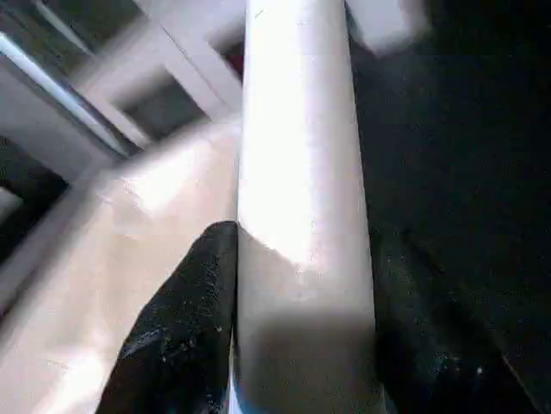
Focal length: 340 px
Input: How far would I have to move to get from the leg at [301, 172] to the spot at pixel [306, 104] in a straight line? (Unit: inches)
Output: 0.8 inches
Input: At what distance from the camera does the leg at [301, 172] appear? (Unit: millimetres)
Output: 91 millimetres
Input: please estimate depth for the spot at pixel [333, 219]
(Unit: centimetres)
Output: 8.7 centimetres
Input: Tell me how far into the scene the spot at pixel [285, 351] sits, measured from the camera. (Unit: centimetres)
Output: 7.9 centimetres
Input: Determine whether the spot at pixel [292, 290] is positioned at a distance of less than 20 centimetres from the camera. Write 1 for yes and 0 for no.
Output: 1
